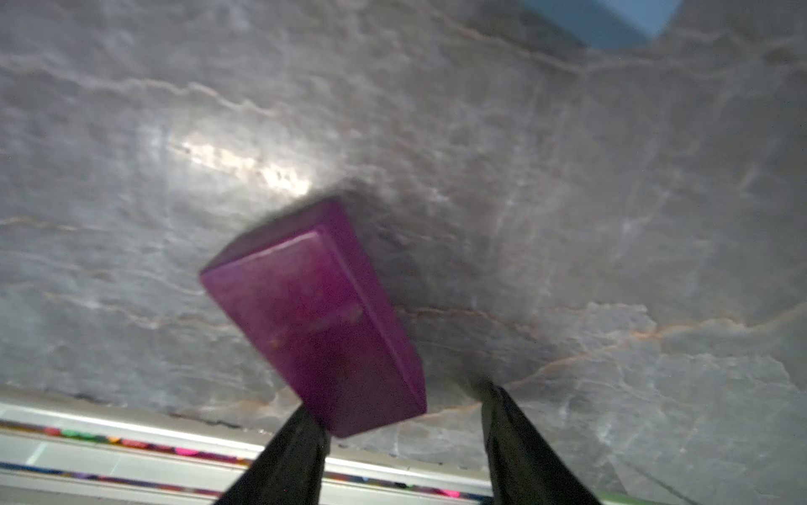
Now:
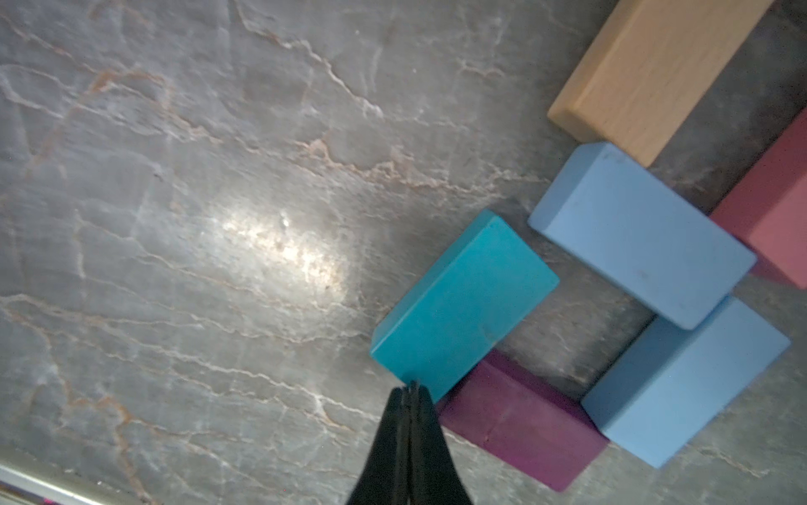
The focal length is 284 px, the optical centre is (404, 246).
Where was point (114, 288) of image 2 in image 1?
out of view
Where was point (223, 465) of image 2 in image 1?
out of view
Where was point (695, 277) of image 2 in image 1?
out of view
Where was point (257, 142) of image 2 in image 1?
out of view
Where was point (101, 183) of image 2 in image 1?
out of view
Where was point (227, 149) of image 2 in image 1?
out of view
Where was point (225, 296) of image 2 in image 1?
out of view
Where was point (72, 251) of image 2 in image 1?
out of view
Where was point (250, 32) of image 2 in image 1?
out of view
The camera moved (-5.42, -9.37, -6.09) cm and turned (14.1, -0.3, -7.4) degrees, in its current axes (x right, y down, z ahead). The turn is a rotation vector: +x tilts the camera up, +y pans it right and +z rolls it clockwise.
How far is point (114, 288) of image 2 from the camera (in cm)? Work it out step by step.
In image 1: out of view, so can't triangulate
Depth by eye ≈ 10.6 cm
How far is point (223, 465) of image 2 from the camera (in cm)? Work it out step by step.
In image 1: out of view, so can't triangulate
Depth by eye ≈ 12.6 cm
